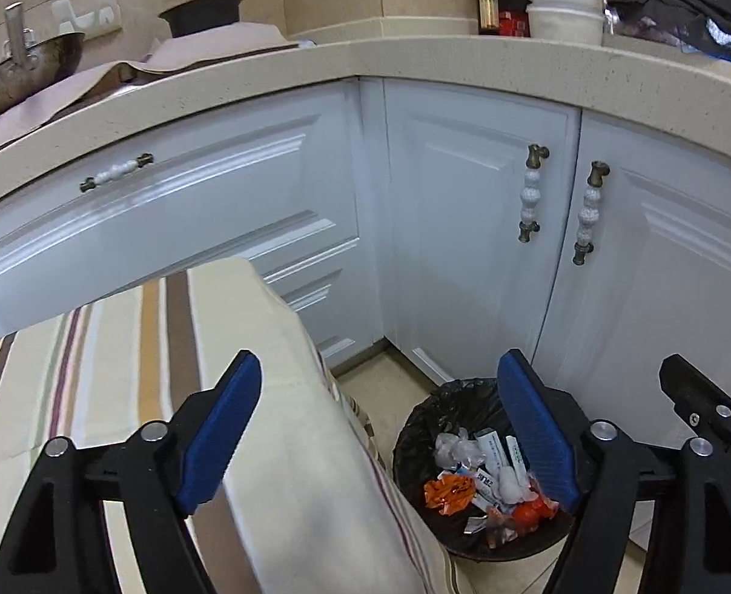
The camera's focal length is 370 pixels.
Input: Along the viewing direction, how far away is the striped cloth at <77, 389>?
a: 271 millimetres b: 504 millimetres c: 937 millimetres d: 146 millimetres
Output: a
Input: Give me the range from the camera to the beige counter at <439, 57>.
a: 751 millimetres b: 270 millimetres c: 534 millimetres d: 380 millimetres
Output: d
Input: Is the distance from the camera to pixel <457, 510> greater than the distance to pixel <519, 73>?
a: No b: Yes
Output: b
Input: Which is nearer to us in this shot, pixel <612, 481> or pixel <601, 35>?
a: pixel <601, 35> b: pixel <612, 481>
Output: b
